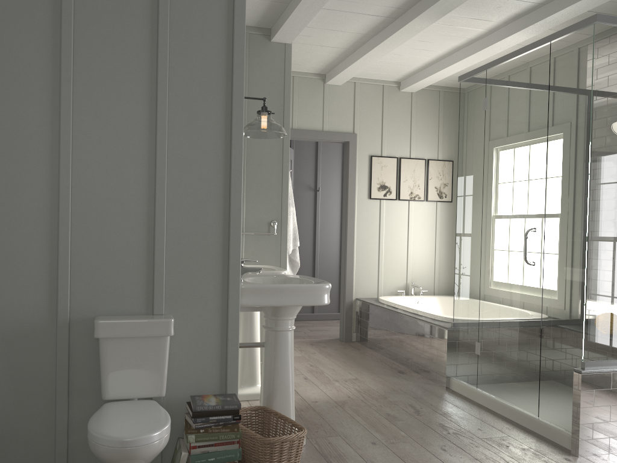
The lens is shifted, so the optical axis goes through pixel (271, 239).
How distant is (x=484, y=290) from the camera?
12.1ft

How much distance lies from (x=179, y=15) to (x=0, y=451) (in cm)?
203

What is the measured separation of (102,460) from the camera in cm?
191

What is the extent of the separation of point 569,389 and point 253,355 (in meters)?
1.93

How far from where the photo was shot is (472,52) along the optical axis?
14.8 feet

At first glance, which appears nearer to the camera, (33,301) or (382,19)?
(33,301)

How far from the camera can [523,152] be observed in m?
3.35

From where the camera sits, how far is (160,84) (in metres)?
2.36

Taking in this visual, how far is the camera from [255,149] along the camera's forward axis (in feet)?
14.1

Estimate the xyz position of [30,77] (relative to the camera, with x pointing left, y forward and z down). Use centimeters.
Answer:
(101, 223, -68)

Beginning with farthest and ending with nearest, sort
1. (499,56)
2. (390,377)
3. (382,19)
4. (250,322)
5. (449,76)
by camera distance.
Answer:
(449,76), (499,56), (390,377), (382,19), (250,322)

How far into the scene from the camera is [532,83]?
3276mm

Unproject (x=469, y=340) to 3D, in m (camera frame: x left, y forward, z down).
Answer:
(-1.43, 3.85, 0.73)

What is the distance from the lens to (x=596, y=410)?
2.86m

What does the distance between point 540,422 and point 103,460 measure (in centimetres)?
253

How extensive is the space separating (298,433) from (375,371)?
2.09 meters

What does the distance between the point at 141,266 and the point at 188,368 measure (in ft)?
1.69

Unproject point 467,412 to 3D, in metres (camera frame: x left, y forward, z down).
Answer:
(-1.29, 3.50, 1.14)

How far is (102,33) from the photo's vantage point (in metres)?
2.30

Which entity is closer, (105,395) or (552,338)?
(105,395)

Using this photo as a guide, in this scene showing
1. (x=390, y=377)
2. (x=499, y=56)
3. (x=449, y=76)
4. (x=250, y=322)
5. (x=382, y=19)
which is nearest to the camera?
(x=250, y=322)

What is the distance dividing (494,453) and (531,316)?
0.88 metres

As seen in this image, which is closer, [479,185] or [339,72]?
[479,185]
